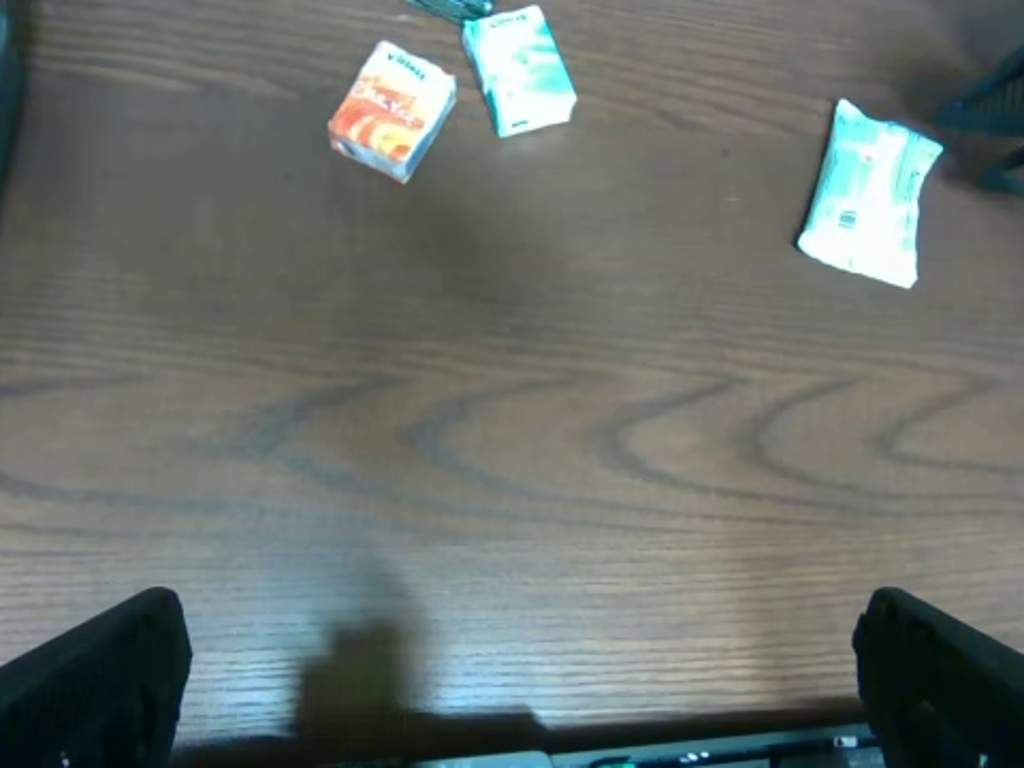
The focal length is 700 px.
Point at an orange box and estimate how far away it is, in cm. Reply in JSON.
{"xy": [389, 118], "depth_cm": 41.4}
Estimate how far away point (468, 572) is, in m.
0.396
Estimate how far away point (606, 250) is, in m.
0.454
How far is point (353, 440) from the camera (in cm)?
40.0
